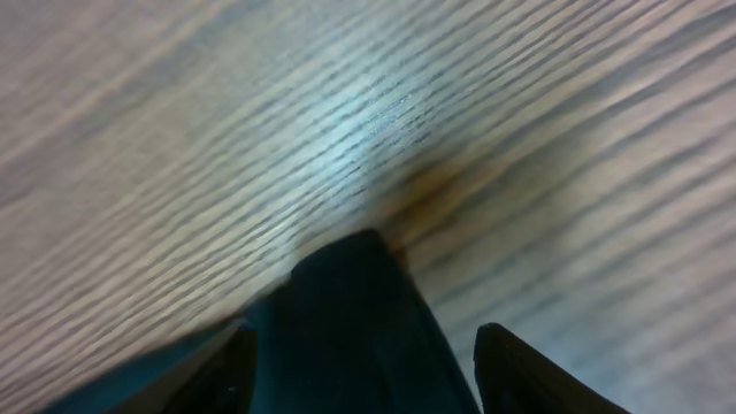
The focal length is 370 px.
more distant: point (702, 60) or point (78, 66) - point (78, 66)
distant one of point (20, 177), point (645, 228) - point (20, 177)
measured depth of point (208, 374) - 7 centimeters
point (666, 238) z distance from camera - 12 centimeters
camera-to-point (300, 199) distance - 13 centimeters
